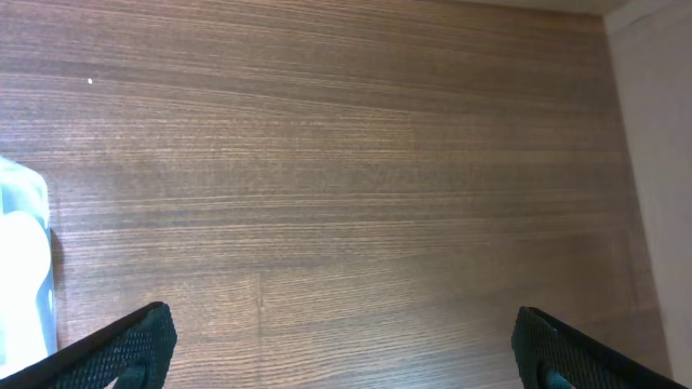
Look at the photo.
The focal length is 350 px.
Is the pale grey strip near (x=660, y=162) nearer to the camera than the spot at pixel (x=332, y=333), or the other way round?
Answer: The spot at pixel (x=332, y=333) is the nearer one.
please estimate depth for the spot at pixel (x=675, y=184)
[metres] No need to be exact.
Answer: I'd say 0.42 metres.
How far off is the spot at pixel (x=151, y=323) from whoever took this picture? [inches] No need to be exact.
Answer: Looks like 3 inches.
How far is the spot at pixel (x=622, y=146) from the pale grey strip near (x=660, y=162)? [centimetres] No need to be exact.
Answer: Close to 4 centimetres.
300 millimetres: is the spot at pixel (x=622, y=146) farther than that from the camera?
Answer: Yes.
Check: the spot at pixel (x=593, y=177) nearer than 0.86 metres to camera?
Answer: Yes.
